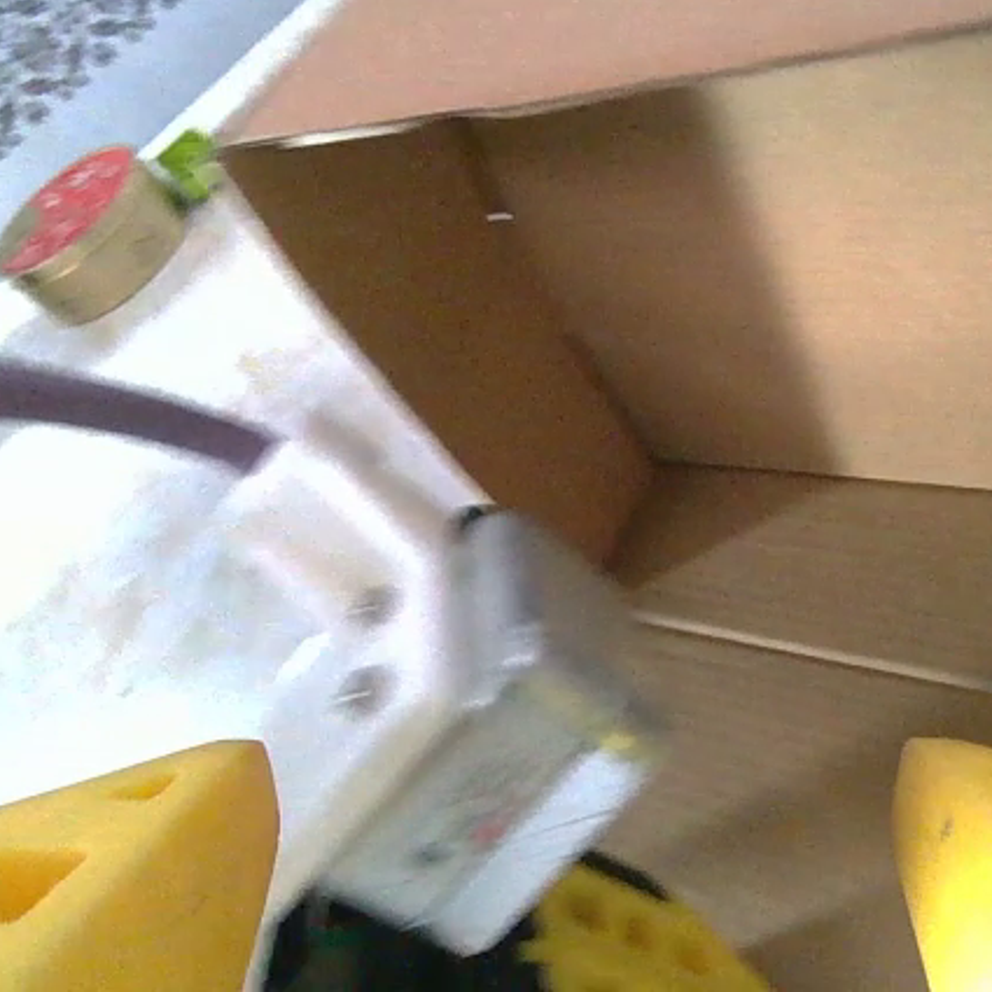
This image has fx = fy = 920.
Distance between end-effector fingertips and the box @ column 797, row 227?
12.2 centimetres
